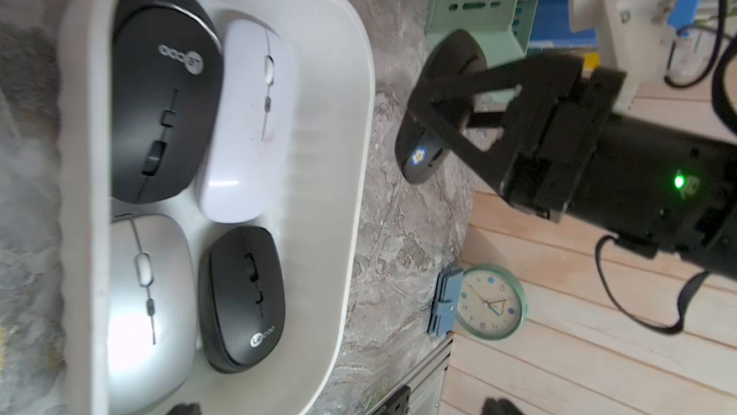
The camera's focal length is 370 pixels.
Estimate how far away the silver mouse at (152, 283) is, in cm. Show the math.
Physical size ≈ 10.1 cm
Edges: (152, 214), (152, 403)
Apparent size = 403 - 214 = 189 px
Distance = focal length × physical size / apparent size = 370 × 10.1 / 189 = 19.8 cm
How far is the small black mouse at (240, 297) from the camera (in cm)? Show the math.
Physical size ≈ 8.8 cm
Edges: (237, 228), (245, 369)
Apparent size = √((245 - 237)² + (369 - 228)²) = 141 px
Distance = focal length × physical size / apparent size = 370 × 8.8 / 141 = 23.1 cm
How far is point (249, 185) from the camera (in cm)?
22.7
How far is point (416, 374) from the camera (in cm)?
62.6
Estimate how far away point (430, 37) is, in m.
0.404
